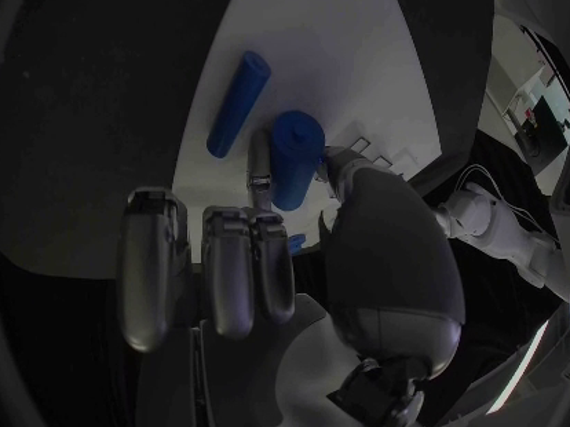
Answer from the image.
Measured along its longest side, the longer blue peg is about 5 cm.
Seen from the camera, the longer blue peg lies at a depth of 8 cm.
